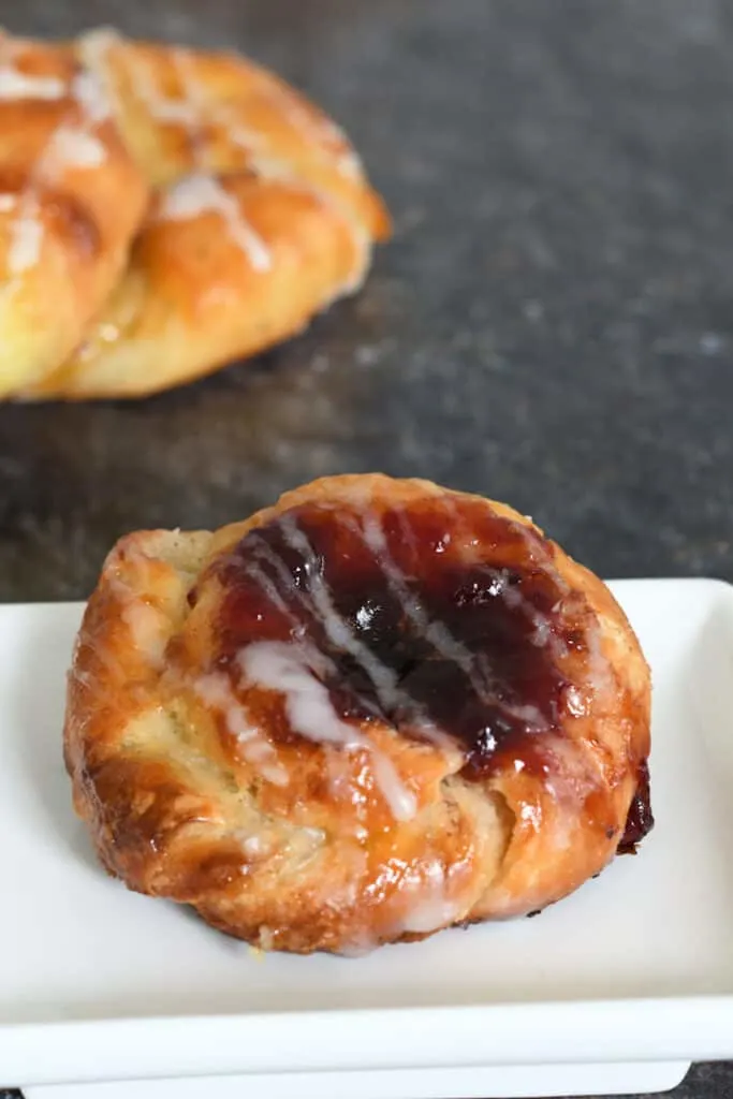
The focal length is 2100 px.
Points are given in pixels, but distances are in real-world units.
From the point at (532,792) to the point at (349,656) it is 4 cm.
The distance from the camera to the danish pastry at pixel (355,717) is 32 cm.
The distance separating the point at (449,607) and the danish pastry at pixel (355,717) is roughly 3 cm.
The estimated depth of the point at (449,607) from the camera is 34 cm.
